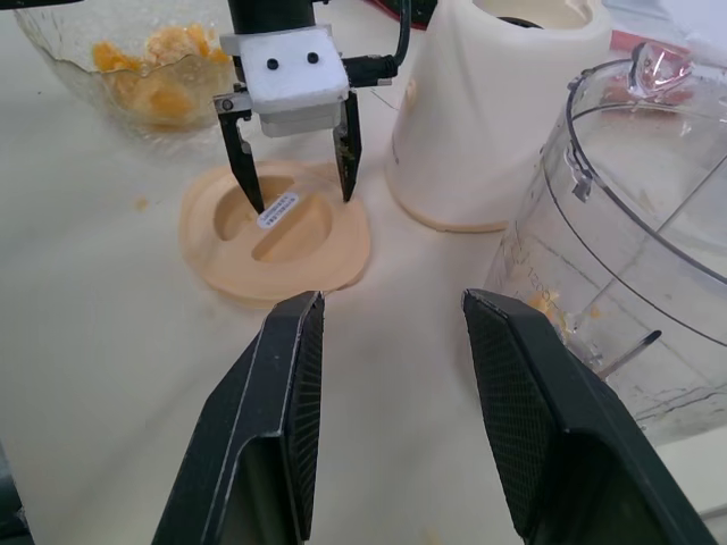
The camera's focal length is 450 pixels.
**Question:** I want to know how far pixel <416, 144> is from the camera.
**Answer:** around 12.2 inches

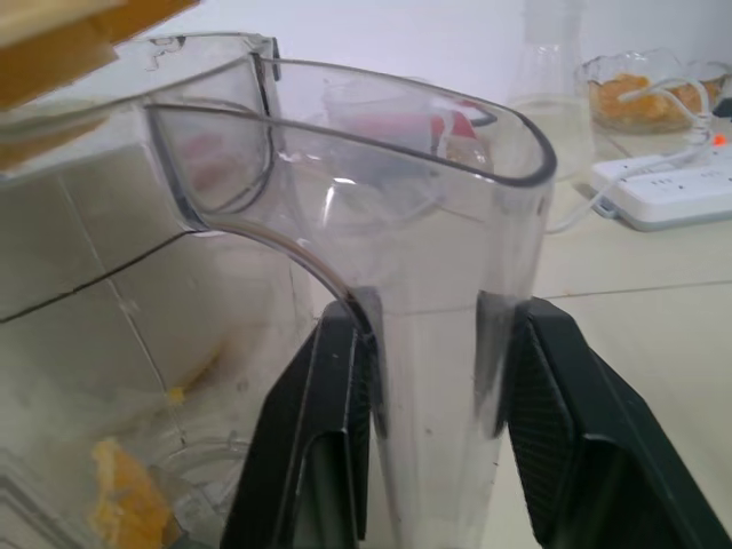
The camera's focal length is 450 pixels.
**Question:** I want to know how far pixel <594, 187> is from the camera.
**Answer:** around 14.8 inches

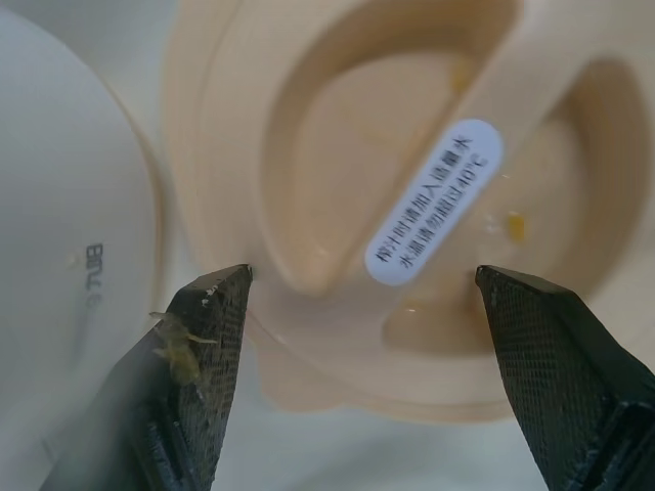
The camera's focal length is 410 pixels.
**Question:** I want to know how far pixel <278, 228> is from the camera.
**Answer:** around 3.8 inches

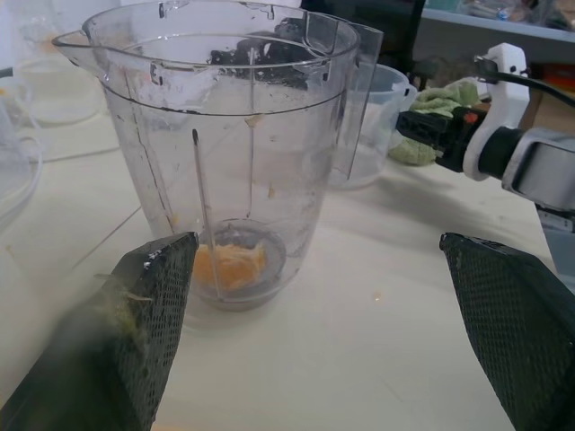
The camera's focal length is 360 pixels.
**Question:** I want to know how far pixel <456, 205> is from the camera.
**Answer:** around 14.5 inches

